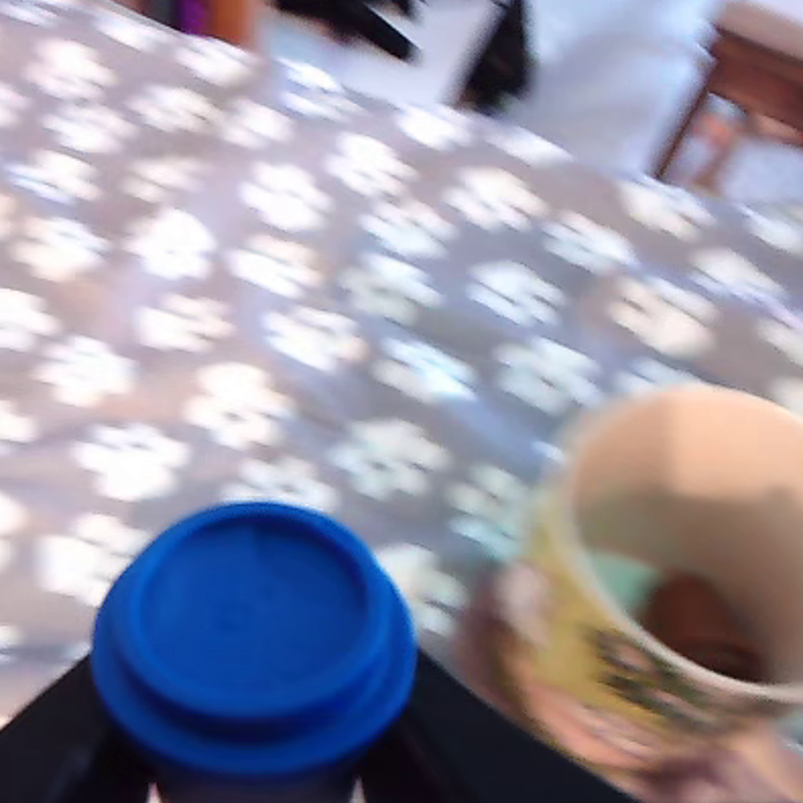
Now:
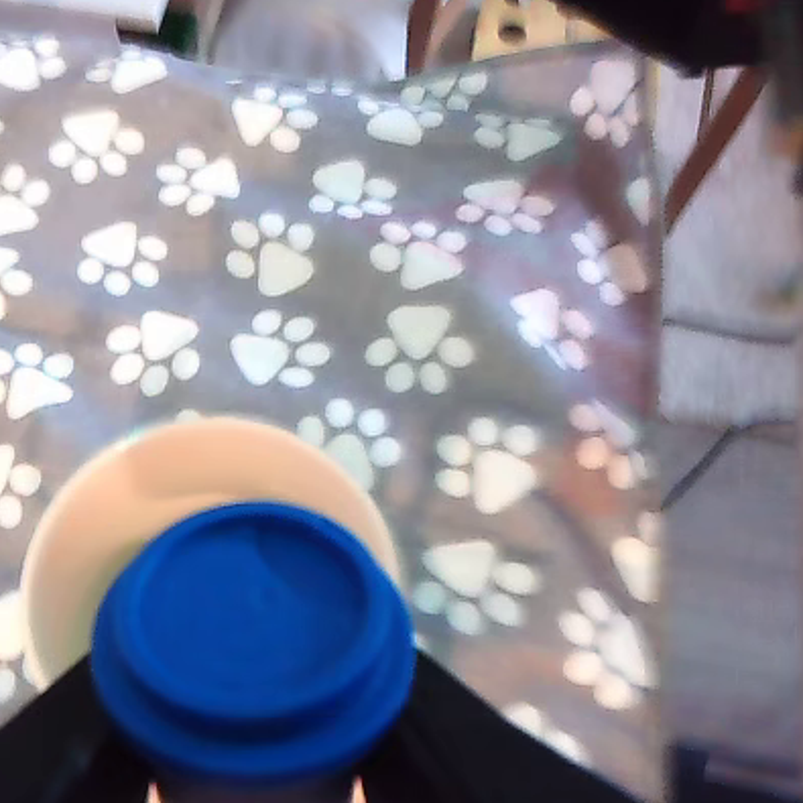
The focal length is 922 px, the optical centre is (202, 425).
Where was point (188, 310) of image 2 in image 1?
[580, 348]
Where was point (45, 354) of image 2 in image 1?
[445, 357]
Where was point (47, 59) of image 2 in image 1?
[454, 128]
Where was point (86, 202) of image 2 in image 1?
[486, 244]
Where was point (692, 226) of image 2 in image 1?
out of view
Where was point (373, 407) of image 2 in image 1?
hidden
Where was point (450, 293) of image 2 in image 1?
out of view
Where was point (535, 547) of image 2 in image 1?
out of view
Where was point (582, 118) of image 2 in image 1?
out of view
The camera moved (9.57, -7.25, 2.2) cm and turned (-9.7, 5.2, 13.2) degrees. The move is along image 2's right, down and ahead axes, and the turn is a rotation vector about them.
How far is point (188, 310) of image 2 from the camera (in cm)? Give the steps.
Match in image 1: (580, 348)
Lens distortion: small
Corrected for the turn = (580, 348) rotated by (9.7, -5.2, -13.2) degrees = (452, 117)
Shift in x = 452 - 188 = 264 px
Pixels from centre = 452 - 202 = 250 px
Depth = (focal length * move right - pixels from centre * move ahead) / shift = (922 * 9.57 - 250 * 2.2) / 264 = (8823.54 - 550) / 264 = 8273.54 / 264 = 31.3 cm
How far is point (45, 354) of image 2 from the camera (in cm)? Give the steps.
Match in image 1: (445, 357)
Lens distortion: small
Corrected for the turn = (445, 357) rotated by (9.7, -5.2, -13.2) degrees = (324, 155)
Shift in x = 324 - 45 = 279 px
Pixels from centre = 324 - 202 = 122 px
Depth = (focal length * move right - pixels from centre * move ahead) / shift = (922 * 9.57 - 122 * 2.2) / 279 = (8823.54 - 268.4) / 279 = 8555.14 / 279 = 30.7 cm
